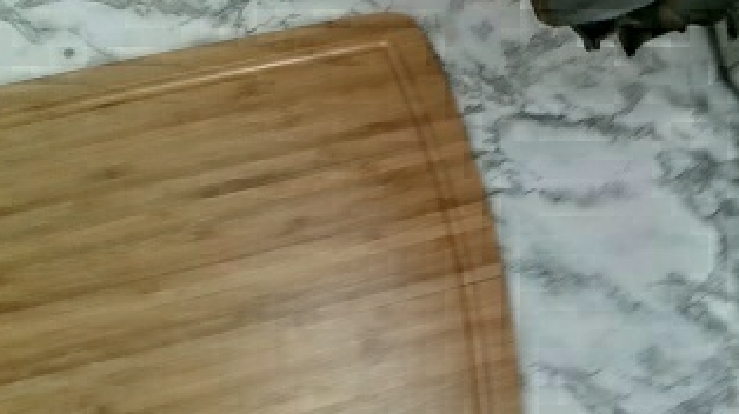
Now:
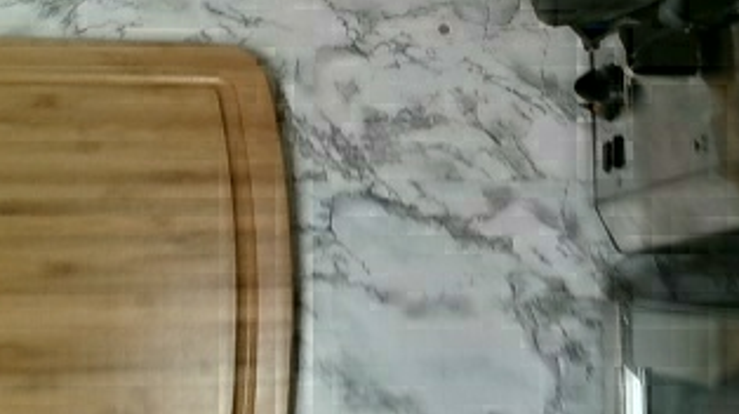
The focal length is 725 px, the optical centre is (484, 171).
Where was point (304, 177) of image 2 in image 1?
[466, 112]
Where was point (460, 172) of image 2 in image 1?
[594, 78]
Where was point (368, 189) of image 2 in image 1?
[521, 110]
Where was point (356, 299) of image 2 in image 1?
[534, 203]
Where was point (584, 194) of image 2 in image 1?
[708, 72]
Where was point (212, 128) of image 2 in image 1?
[389, 83]
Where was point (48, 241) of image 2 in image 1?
[280, 203]
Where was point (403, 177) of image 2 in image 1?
[548, 93]
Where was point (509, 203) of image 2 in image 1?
[644, 94]
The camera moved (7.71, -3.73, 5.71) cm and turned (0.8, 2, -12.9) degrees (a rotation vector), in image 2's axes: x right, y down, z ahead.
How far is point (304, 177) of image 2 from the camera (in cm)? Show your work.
Same point in image 1: (466, 112)
Lens distortion: small
Corrected for the turn = (466, 112) rotated by (-0.8, -2, 12.9) degrees = (453, 117)
Parallax in x = 453 - 304 = 149 px
Pixels from centre = 453 - 484 = -31 px
Depth = (focal length * move right - pixels from centre * move ahead) / parallax = (725 * 7.71 - (-31) * 5.71) / 149 = (5589.75 - (-177.01)) / 149 = 5766.76 / 149 = 38.7 cm
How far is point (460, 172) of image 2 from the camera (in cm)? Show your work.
Same point in image 1: (594, 78)
Lens distortion: small
Corrected for the turn = (594, 78) rotated by (-0.8, -2, 12.9) degrees = (585, 113)
Parallax in x = 585 - 460 = 125 px
Pixels from centre = 585 - 484 = 101 px
Depth = (focal length * move right - pixels from centre * move ahead) / parallax = (725 * 7.71 - 101 * 5.71) / 125 = (5589.75 - 576.71) / 125 = 5013.04 / 125 = 40.1 cm
